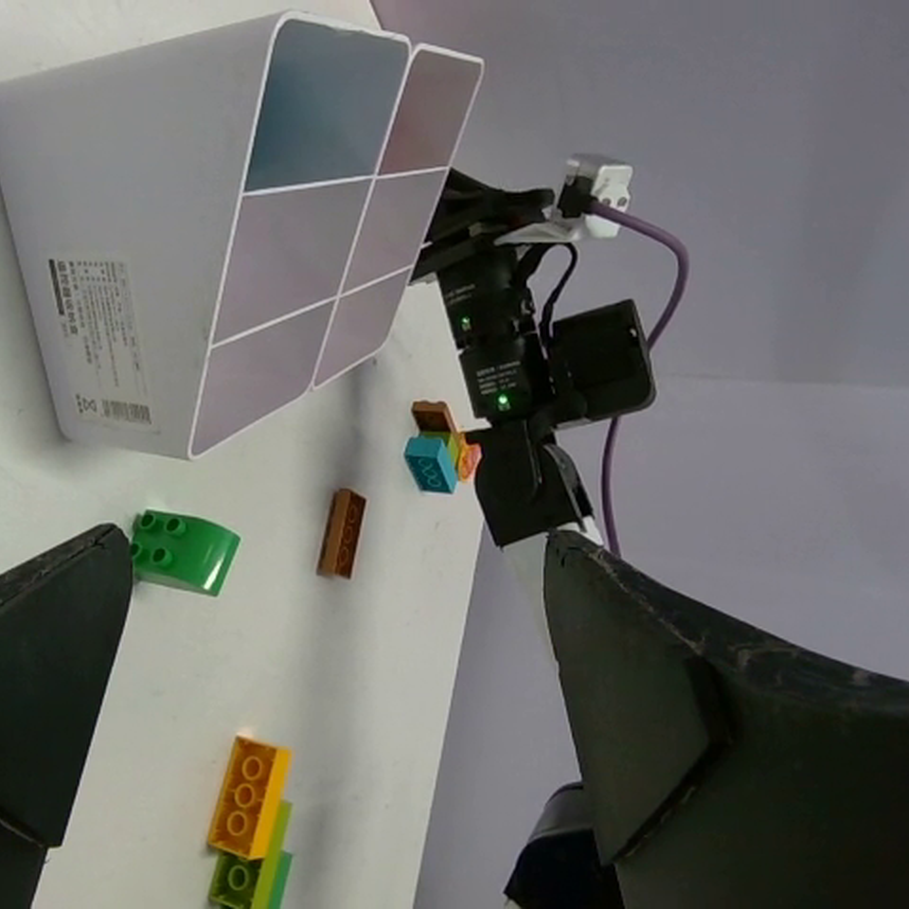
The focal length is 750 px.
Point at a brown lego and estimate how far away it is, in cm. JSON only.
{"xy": [339, 548], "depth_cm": 54.6}
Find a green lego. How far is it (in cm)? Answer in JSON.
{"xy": [178, 550], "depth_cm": 35.3}
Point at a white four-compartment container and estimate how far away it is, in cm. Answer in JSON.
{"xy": [220, 194], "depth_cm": 23.2}
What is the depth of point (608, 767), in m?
0.109
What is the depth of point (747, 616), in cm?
83.4
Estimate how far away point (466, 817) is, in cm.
86.7
